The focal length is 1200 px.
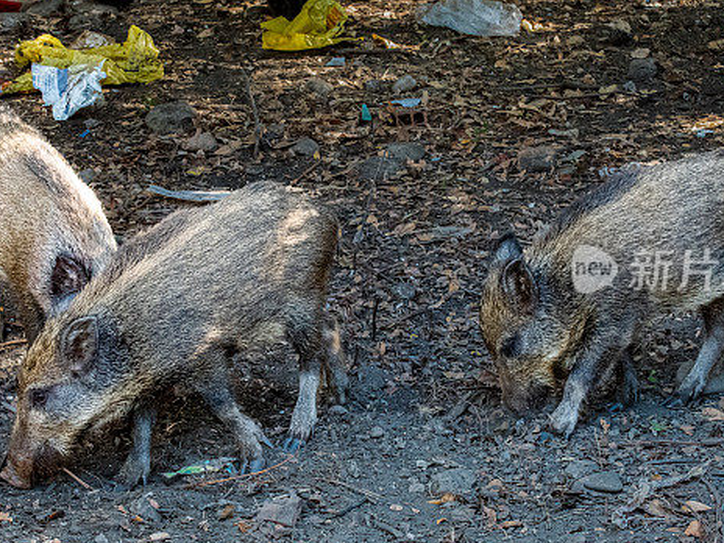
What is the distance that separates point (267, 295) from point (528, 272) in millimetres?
1276

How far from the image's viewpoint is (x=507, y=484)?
205 inches

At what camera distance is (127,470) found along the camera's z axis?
5492 mm

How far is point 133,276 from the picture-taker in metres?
5.56

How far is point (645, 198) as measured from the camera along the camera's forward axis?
5.94m

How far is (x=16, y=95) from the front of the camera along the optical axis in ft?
30.9

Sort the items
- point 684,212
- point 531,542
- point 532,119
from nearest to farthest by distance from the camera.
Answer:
point 531,542
point 684,212
point 532,119

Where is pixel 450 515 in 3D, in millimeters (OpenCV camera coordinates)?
(364, 1012, 4993)

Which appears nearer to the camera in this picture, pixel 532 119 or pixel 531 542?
pixel 531 542

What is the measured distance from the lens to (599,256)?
5884 mm

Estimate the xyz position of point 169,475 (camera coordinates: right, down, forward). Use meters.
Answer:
(-0.90, 0.95, 5.53)

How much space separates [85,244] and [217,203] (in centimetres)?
88

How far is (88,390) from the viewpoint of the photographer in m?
5.43

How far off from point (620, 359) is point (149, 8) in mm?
6406

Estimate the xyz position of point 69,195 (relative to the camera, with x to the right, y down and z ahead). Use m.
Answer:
(-1.60, -0.41, 6.48)

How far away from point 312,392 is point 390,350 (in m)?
0.76

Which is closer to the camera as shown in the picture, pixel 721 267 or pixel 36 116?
pixel 721 267

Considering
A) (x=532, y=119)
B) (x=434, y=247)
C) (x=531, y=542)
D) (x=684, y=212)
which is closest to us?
(x=531, y=542)

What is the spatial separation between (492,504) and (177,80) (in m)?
5.57

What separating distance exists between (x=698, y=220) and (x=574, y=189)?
2.20 meters

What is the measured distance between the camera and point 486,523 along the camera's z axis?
4.90 metres

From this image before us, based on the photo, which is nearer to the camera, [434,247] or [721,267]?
[721,267]

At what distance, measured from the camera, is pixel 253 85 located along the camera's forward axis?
9.42m
